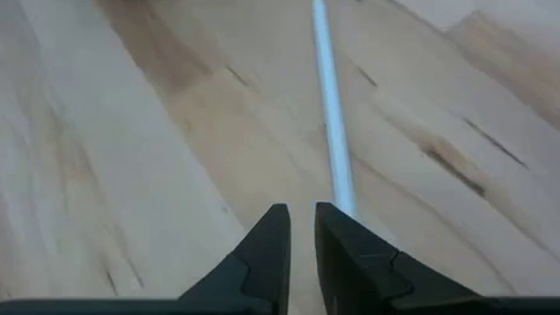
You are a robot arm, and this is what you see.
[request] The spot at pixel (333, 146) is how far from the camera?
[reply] 162 mm
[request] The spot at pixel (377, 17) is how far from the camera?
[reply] 198 mm
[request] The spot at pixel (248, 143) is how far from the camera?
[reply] 170 mm
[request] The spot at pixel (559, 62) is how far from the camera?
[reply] 168 mm
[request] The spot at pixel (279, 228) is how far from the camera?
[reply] 87 mm
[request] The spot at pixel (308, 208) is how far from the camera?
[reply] 151 mm
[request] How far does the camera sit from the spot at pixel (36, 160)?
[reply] 184 mm
